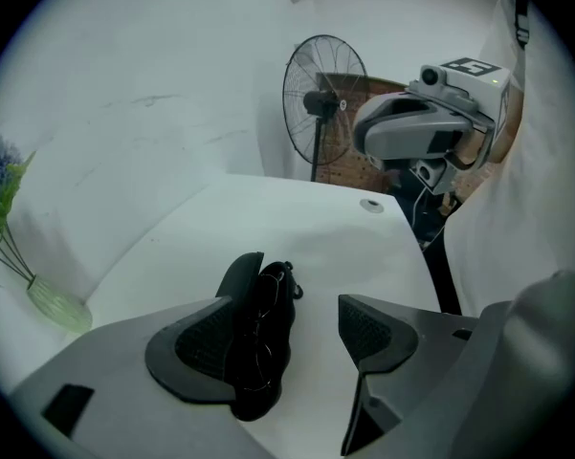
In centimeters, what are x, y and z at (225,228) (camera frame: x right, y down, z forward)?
(-12.9, -0.3, 28.6)

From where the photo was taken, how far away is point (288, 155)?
1184mm

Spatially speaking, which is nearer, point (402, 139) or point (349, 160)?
point (402, 139)

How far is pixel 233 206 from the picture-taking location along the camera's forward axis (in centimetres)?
34.5

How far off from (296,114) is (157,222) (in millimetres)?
808

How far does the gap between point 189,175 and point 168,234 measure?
19.8 cm

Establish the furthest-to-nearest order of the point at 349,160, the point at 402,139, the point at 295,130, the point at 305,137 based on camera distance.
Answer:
the point at 349,160, the point at 305,137, the point at 295,130, the point at 402,139

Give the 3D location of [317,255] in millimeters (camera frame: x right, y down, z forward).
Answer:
(49, 44, 237)

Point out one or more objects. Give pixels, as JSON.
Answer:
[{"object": "case", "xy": [261, 326]}]

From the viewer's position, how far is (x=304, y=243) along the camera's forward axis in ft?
0.844

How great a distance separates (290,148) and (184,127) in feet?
3.431

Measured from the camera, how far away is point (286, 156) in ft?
3.713

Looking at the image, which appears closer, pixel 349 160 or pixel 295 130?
pixel 295 130

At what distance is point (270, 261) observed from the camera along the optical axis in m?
0.227

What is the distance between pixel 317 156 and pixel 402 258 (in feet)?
3.045

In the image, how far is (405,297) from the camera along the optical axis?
6.75 inches

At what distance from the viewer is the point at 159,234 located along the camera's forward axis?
0.869ft

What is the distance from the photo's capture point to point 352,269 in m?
0.215
